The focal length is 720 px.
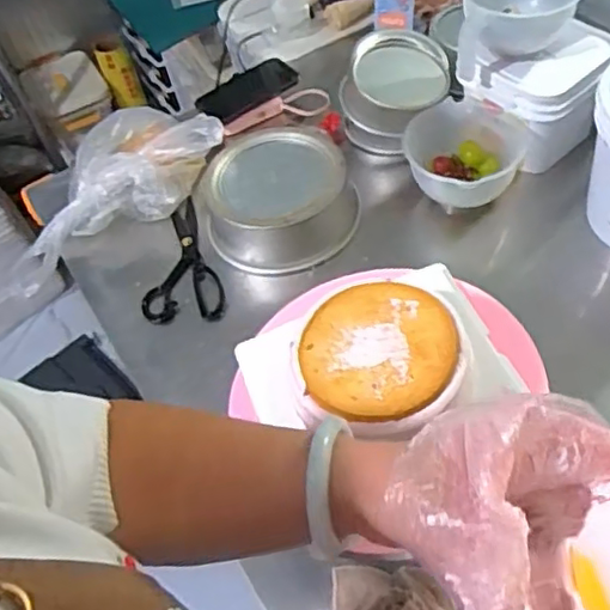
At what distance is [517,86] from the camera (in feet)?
2.878

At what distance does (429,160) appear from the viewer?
94.6cm

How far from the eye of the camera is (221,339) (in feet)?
2.995

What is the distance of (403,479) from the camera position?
36.8 cm

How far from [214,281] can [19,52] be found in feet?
5.341

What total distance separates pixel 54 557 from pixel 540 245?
826 mm

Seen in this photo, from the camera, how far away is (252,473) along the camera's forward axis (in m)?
0.432

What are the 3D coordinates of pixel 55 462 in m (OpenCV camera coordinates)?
(-0.130, 0.082, 0.398)

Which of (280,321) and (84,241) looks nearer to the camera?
(280,321)

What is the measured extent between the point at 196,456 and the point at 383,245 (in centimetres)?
61.7

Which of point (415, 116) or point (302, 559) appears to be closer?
point (302, 559)

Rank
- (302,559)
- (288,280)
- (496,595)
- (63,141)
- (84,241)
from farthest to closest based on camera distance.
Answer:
1. (63,141)
2. (84,241)
3. (288,280)
4. (302,559)
5. (496,595)

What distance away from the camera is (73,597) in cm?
31.7

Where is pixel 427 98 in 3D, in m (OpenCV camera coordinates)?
(0.170, -0.286, 0.971)

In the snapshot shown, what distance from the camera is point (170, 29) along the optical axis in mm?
1404

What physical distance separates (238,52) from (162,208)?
1.376 feet

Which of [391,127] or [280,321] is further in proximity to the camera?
[391,127]

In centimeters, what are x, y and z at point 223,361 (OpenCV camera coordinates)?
(-9.8, 6.9, 90.7)

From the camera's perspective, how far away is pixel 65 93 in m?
1.980

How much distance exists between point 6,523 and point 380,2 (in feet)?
3.497

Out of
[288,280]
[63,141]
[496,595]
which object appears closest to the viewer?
[496,595]

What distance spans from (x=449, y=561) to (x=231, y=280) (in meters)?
0.645

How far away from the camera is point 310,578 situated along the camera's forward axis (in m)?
0.687
